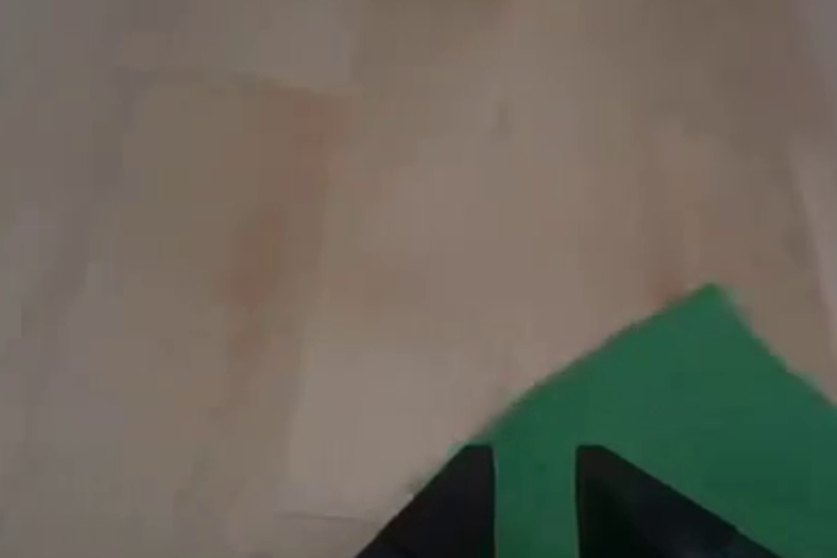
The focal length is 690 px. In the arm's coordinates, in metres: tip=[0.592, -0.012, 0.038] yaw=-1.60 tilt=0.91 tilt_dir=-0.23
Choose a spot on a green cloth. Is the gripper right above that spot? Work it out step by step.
Green cloth: at (680, 397)
Going straight down, the gripper lands at: (493, 515)
Error right in the picture ≈ 0.043 m
Error up in the picture ≈ 0.030 m
Picture right, in the arm's axes = (cos(yaw), sin(yaw)) = (cos(-1.60), sin(-1.60)) = (-0.029, -1.000)
Picture up, in the arm's axes = (-sin(yaw), cos(yaw)) = (1.000, -0.029)
Move = error right × picture right + error up × picture up = 0.043 × (-0.029, -1.000) + 0.030 × (1.000, -0.029) = (0.029, -0.044) m
Target = tip + move = (0.592, -0.012) + (0.029, -0.044) = (0.621, -0.056) m
Distance to move = √(0.029² + (-0.044)²) = 0.053 m
Lined up (within 0.02 m)? 0.053 ≥ 0.02, so no
